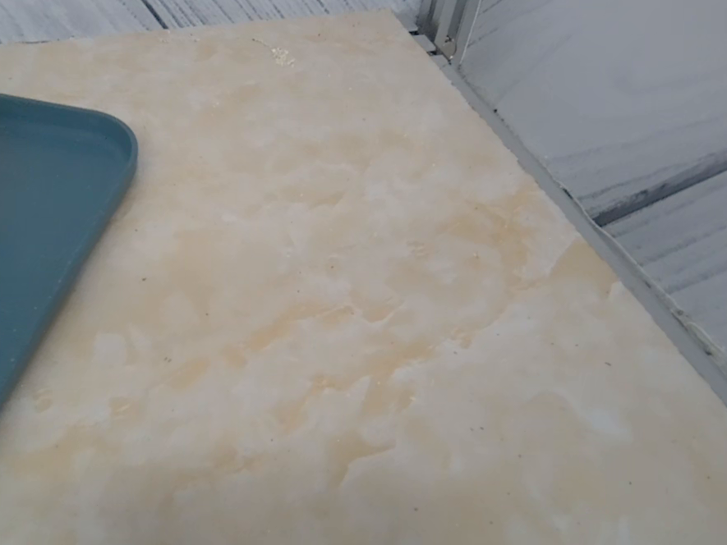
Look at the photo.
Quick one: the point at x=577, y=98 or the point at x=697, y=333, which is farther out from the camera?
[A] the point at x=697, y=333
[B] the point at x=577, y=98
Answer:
B
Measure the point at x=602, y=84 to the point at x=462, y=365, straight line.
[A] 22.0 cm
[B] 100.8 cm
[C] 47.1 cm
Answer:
A
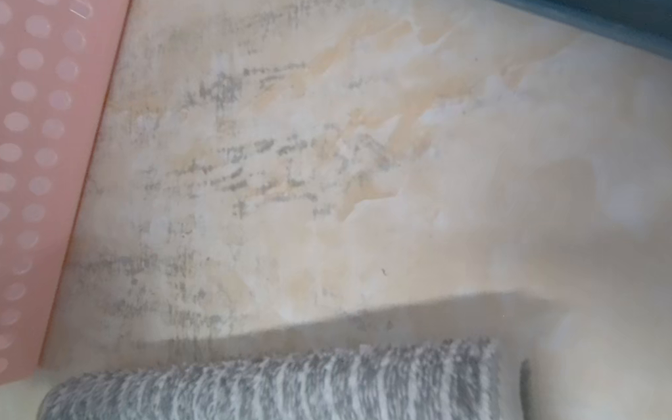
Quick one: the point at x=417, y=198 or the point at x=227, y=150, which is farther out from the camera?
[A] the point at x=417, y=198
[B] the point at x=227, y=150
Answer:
B
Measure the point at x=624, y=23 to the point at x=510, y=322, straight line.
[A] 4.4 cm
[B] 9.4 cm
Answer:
B
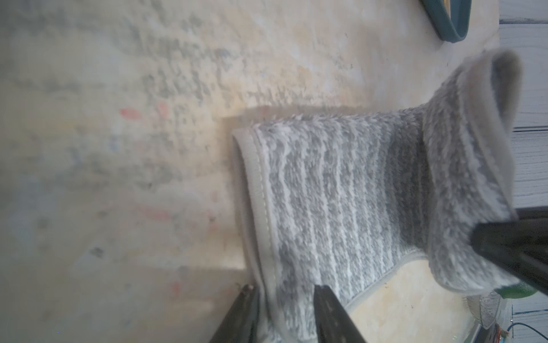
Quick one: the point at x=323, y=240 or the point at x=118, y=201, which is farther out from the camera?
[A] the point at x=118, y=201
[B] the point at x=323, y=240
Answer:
B
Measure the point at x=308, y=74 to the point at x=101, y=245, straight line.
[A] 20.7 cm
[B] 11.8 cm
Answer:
B
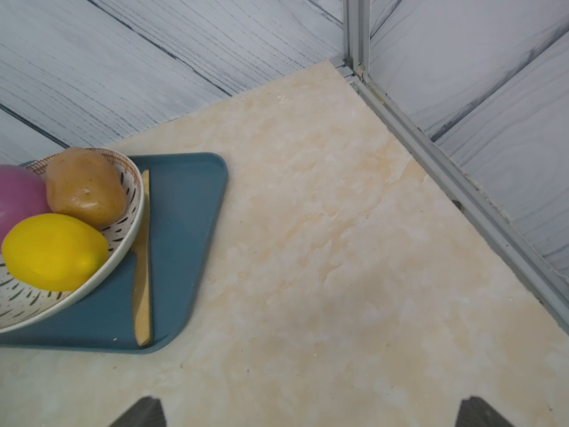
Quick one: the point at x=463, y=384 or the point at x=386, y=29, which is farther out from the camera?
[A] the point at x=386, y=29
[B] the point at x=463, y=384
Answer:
A
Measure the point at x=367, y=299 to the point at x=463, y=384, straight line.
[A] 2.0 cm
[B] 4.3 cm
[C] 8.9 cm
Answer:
C
